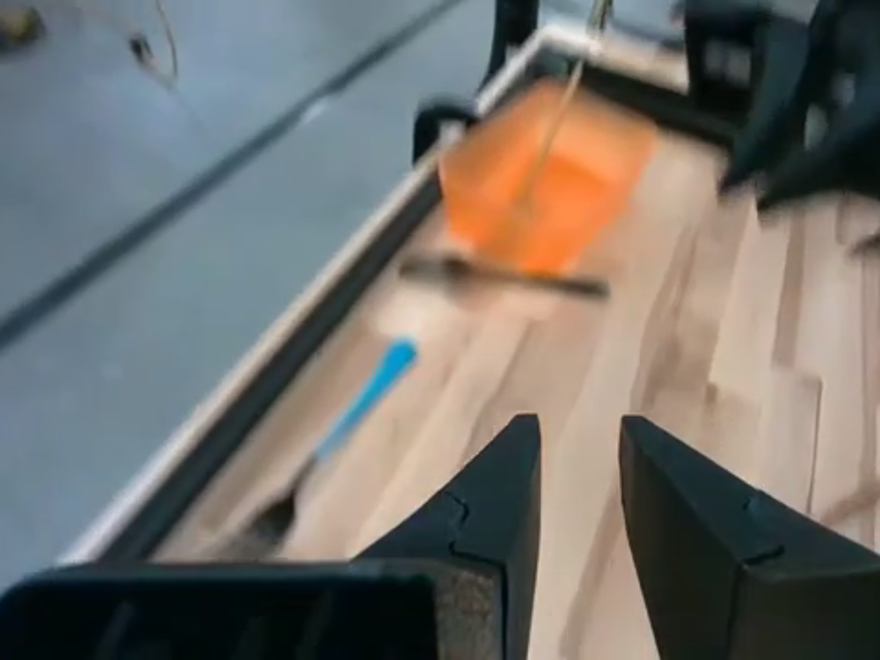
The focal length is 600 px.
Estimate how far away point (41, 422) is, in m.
1.24
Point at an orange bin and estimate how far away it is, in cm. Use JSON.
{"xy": [532, 231], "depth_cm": 48.0}
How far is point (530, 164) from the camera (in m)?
0.56
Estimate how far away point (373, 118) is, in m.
2.06
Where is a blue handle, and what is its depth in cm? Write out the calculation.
Position in the image: (398, 360)
Opposite edges: (317, 459), (412, 341)
Apparent size = √((412 − 317)² + (459 − 341)²) = 151 px
Physical size ≈ 10.8 cm
Depth = focal length × physical size / apparent size = 600 × 10.8 / 151 = 42.9 cm
